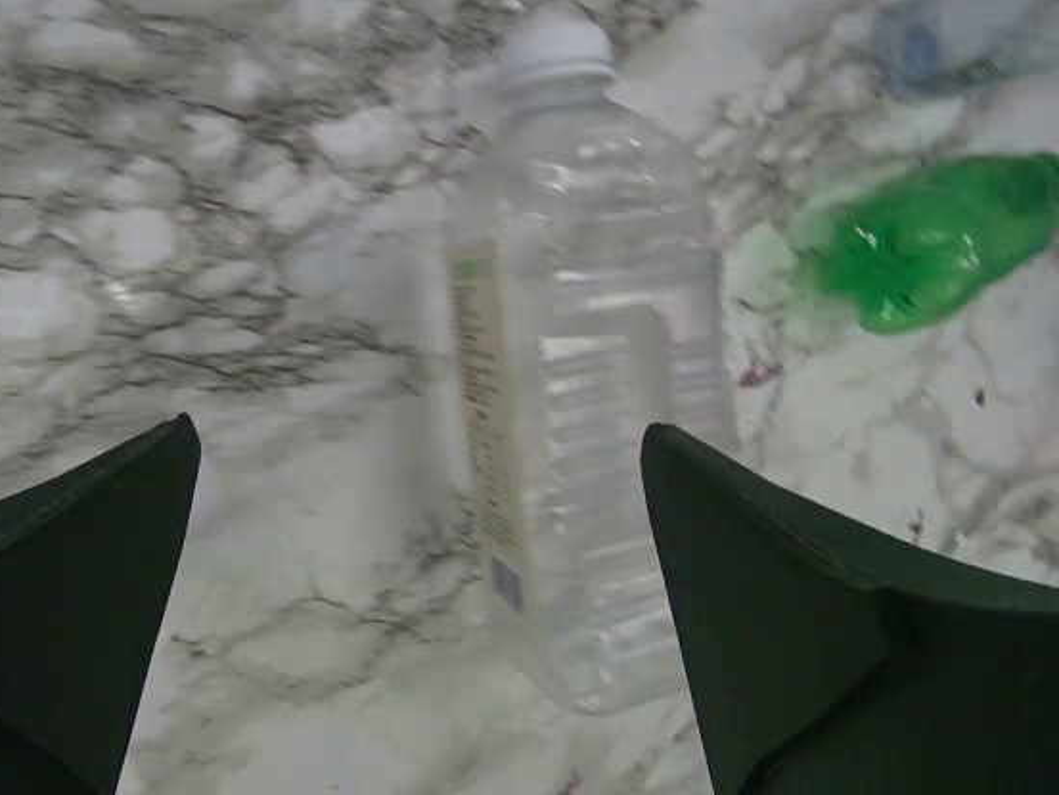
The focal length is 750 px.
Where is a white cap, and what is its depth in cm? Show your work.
Location: (558, 46)
Edges: (501, 56), (609, 43)
Size in the image = sqrt((609 - 501)^2 + (56 - 43)^2) = 109 px
Actual size ≈ 3.7 cm
Depth = focal length * actual size / size in the image = 750 * 3.7 / 109 = 25.5 cm
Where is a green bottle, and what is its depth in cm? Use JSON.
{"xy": [920, 244], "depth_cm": 29.6}
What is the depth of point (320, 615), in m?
0.291
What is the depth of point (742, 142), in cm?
34.1
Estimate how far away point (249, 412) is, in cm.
27.9
